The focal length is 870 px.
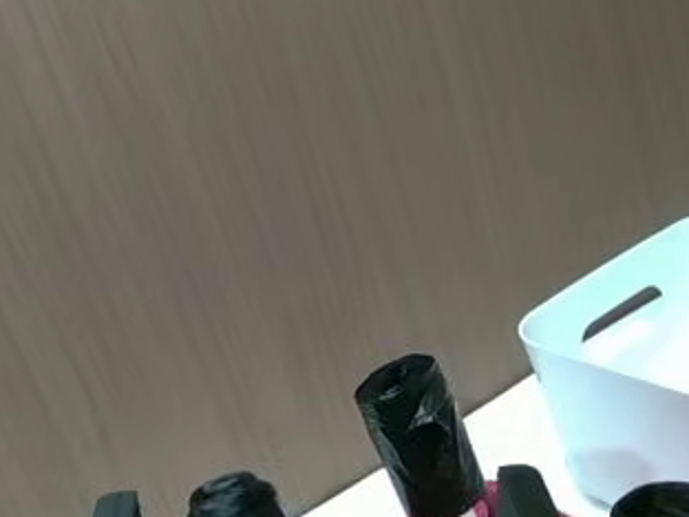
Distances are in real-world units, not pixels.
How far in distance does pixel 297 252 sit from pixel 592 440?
217mm

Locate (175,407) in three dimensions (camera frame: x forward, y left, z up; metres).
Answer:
(0.558, 0.109, -0.096)

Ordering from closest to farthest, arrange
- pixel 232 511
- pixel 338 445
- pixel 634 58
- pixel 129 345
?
pixel 232 511, pixel 129 345, pixel 338 445, pixel 634 58

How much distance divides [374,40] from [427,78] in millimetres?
50

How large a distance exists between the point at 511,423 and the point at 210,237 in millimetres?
265

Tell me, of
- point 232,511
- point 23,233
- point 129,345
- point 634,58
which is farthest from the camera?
point 634,58

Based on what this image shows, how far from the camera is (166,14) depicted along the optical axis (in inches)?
20.21

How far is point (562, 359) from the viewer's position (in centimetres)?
48.9

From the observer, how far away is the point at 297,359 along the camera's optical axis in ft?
1.956

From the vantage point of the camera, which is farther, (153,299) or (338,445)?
(338,445)

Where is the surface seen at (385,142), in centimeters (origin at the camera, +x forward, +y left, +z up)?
(60.3, -2.8, 8.0)

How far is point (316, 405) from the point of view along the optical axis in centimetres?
61.0

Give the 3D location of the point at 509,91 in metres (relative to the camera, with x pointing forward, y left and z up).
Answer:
(0.647, -0.121, 0.123)

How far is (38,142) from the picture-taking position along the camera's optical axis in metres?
0.489

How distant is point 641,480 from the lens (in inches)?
19.01

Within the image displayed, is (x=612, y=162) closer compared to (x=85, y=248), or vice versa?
(x=85, y=248)

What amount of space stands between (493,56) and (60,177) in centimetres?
32.2

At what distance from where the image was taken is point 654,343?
0.600m

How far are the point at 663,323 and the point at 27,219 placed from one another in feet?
1.369

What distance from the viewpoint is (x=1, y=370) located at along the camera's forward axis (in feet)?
1.638

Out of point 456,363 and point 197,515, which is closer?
point 197,515

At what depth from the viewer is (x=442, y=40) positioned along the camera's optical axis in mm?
612

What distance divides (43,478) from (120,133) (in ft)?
0.703
